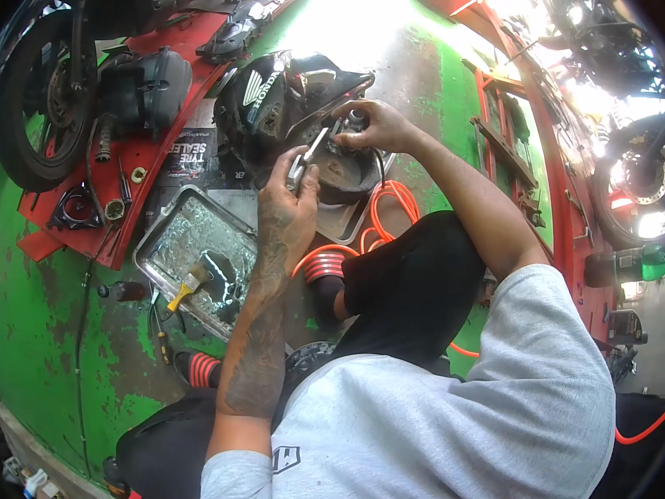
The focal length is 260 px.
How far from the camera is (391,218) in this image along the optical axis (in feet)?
2.79

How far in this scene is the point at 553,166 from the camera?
437 mm

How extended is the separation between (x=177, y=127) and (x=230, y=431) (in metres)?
0.72

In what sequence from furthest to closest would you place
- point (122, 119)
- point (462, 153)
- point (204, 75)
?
point (462, 153) → point (204, 75) → point (122, 119)

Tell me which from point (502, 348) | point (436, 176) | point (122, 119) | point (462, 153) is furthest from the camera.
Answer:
point (462, 153)

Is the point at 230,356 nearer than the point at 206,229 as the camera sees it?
Yes

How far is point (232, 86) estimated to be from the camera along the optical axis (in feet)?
1.48

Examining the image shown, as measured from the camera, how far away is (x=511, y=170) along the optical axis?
102.4 cm

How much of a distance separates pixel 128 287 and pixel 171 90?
1.711ft

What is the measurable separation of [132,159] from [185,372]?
23.24 inches

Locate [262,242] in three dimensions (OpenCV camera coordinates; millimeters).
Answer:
(-82, -9, 291)

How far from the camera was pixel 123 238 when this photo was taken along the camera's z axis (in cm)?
47.3

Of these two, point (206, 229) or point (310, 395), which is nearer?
point (310, 395)

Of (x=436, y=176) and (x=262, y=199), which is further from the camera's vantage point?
(x=436, y=176)

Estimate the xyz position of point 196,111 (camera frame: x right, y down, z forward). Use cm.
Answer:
(-46.3, -48.0, 69.5)

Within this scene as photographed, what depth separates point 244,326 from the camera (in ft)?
0.95

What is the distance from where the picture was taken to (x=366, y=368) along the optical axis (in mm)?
286

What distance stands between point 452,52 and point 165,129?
5.872 feet

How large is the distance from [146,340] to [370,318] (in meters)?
0.64

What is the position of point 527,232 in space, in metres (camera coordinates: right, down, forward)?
(0.246, -0.023, 0.252)

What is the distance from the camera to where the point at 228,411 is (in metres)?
0.27

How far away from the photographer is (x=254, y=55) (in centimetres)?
80.9

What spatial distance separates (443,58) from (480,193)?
1.50 m
